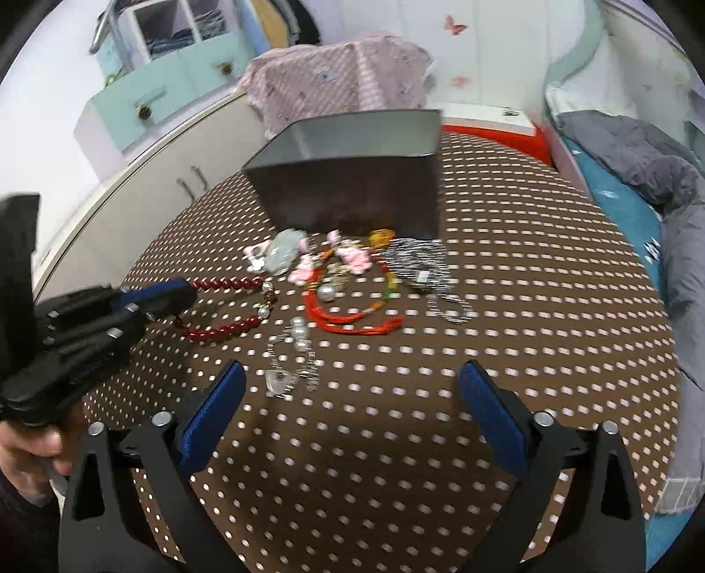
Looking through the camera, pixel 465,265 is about 169 millimeters away.
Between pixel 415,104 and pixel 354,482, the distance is 1369 millimeters.
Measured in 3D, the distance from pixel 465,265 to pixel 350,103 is 887 millimeters.
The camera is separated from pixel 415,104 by 1043 millimeters.
